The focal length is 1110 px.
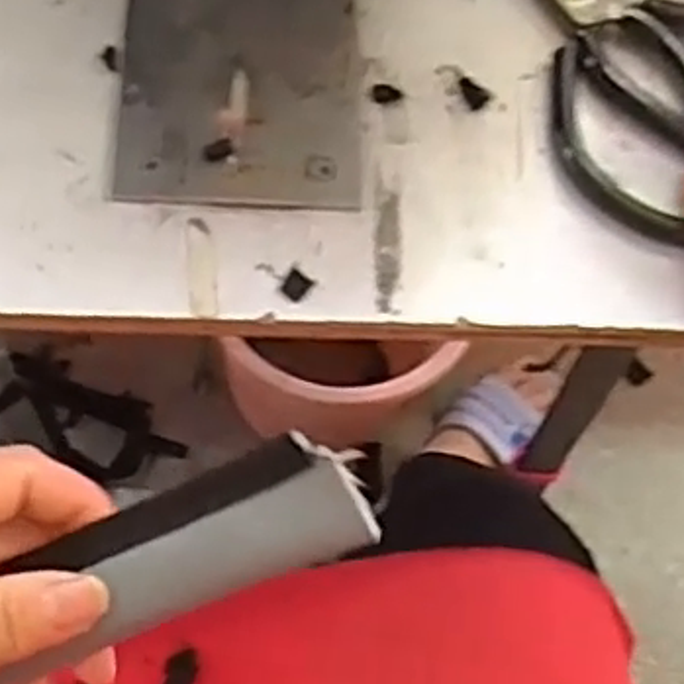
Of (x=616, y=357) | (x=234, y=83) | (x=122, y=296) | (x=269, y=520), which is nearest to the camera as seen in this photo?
(x=269, y=520)

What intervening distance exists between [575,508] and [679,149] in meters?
0.682

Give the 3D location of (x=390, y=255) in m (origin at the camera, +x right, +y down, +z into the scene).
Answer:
(0.017, -0.031, 0.409)

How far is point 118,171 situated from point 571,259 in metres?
0.168

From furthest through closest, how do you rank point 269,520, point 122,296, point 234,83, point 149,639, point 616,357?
point 616,357, point 149,639, point 234,83, point 122,296, point 269,520

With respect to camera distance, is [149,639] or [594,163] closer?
[594,163]

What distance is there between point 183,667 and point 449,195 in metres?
0.235

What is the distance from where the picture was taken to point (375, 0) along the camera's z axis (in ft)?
1.499

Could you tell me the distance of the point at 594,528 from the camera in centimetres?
106.2

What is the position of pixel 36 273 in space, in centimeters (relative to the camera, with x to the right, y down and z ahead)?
(-10.9, -2.5, 38.7)

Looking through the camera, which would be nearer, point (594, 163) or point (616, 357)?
point (594, 163)

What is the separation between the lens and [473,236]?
41.9 cm

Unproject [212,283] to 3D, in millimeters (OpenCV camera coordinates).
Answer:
(-47, -21, 396)

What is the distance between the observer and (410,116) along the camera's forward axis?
43.5 centimetres

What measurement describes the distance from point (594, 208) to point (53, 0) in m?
0.226

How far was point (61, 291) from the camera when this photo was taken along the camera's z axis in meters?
0.386

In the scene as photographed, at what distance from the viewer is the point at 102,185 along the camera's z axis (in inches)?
16.05

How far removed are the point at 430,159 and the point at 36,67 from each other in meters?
0.157

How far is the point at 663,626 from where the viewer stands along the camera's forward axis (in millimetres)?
1033

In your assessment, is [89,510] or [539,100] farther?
[539,100]

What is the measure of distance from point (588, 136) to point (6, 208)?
0.220 meters

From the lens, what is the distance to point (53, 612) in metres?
0.288

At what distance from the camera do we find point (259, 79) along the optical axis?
1.412 ft
